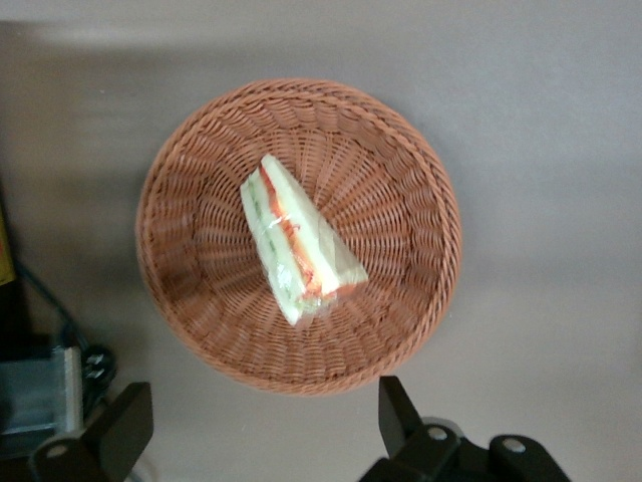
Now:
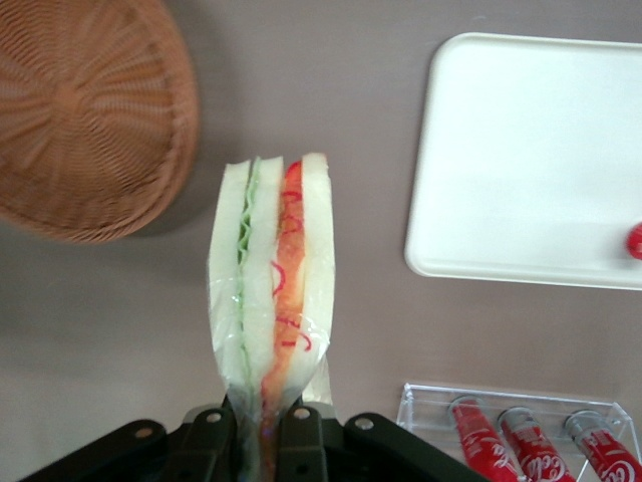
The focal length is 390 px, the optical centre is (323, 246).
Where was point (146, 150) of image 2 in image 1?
[378, 284]
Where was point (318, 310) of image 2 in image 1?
moved
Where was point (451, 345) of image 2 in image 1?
out of view
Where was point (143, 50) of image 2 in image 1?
[386, 185]
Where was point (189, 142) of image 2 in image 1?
[451, 281]
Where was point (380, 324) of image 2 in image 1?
[622, 449]
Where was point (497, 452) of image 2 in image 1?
out of view
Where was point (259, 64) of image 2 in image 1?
[501, 186]
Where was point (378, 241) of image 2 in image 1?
[624, 357]
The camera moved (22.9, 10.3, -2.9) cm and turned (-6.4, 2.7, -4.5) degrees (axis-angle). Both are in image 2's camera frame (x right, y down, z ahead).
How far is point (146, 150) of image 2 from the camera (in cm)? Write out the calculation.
Match in image 1: (378, 284)
Lens distortion: small
With the camera's turn undone = (378, 284) rotated by (6.4, -2.7, 4.5) degrees = (358, 244)
Disparity in x = 358 - 146 = 212 px
Pixels from centre = 358 - 323 = 35 px
Depth = (focal length * move right - pixels from centre * move ahead) / disparity = (390 * 22.9 - 35 * (-2.9)) / 212 = (8931 - (-101.5)) / 212 = 9032.5 / 212 = 42.6 cm
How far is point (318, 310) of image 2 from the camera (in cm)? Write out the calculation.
Match in image 1: it moved, so can't triangulate
Estimated depth: about 12.4 cm
